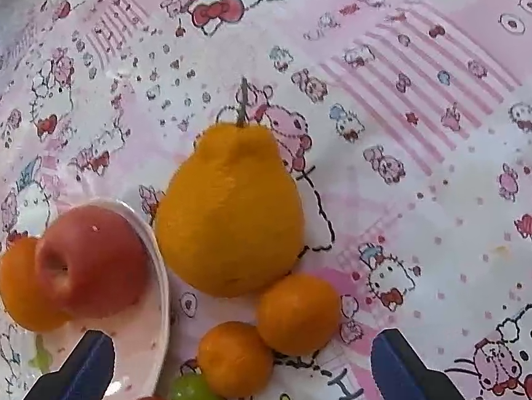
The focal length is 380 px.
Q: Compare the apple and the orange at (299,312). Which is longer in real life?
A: The apple.
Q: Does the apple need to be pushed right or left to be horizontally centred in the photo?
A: Right.
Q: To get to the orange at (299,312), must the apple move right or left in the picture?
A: Right.
